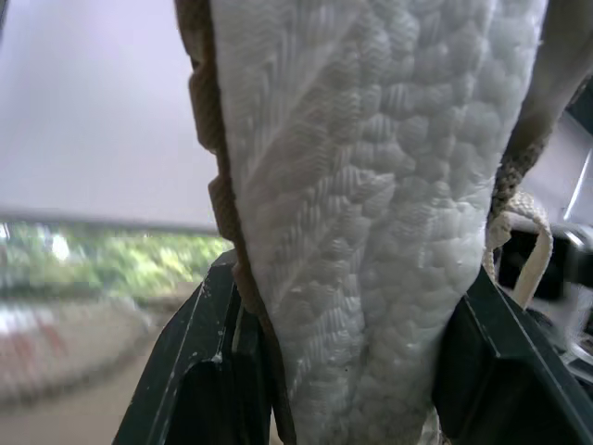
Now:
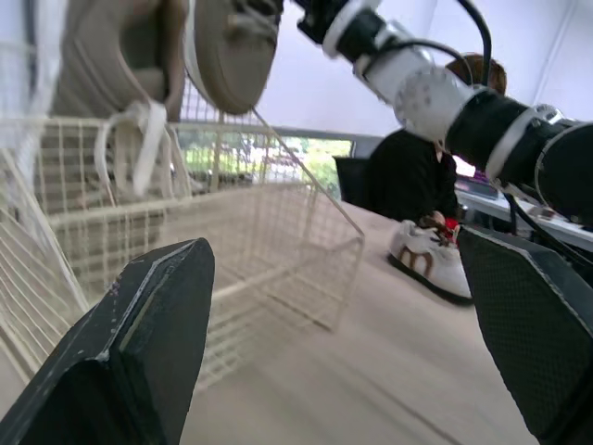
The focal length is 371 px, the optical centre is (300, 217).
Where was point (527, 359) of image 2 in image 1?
on the gripper
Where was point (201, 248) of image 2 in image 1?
on the gripper
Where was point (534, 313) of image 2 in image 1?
on the gripper
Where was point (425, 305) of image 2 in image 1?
out of view
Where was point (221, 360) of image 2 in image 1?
out of view
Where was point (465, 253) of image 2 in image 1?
on the gripper
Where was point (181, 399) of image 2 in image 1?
on the gripper
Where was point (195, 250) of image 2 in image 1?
on the gripper
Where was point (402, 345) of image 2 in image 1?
out of view
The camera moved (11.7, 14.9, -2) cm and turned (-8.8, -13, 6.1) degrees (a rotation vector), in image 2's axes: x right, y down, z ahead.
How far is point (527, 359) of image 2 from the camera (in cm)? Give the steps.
Same point in image 1: it moves with the camera, so can't triangulate
Depth ≈ 7.1 cm
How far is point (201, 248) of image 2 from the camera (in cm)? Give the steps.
Same point in image 1: it moves with the camera, so can't triangulate
Depth ≈ 8.9 cm
